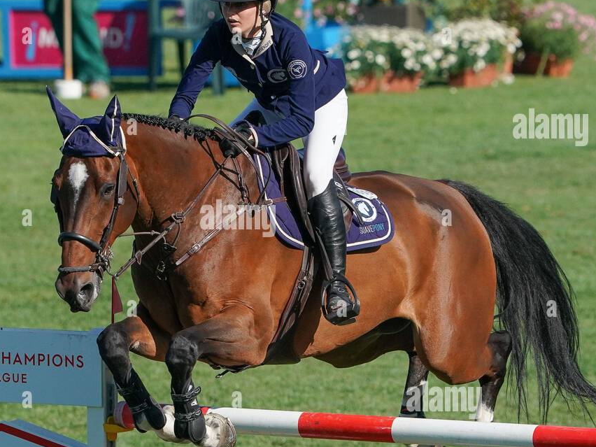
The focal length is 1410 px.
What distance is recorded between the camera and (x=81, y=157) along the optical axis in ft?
17.5

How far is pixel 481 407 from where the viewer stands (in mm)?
6841

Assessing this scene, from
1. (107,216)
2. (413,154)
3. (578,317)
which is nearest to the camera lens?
(107,216)

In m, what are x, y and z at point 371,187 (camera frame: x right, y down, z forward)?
(0.35, -0.17, 6.74)

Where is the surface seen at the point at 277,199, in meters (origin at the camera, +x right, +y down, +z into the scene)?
(-0.09, -0.10, 6.05)

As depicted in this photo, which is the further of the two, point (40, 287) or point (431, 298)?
point (40, 287)

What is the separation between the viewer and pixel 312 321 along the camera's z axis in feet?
20.3

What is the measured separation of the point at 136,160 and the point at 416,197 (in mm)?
1665

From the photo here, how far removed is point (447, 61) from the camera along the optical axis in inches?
745

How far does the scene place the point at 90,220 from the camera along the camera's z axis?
5.30 metres

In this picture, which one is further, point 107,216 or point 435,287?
point 435,287

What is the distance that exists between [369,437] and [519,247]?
208 cm

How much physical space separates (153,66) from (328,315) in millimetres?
12564

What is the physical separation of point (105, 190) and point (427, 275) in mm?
1853

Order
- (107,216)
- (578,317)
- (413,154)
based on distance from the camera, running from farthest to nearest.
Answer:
(413,154) > (578,317) > (107,216)

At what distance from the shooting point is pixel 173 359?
215 inches

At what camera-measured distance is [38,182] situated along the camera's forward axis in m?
15.4

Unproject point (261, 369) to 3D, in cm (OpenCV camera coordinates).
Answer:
(-28, 112, 1080)

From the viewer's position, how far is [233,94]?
18221mm

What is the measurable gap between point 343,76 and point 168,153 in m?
1.07

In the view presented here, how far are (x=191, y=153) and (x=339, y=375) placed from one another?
192 inches

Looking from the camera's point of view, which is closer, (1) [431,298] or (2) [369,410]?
(1) [431,298]

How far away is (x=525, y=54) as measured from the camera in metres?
20.2
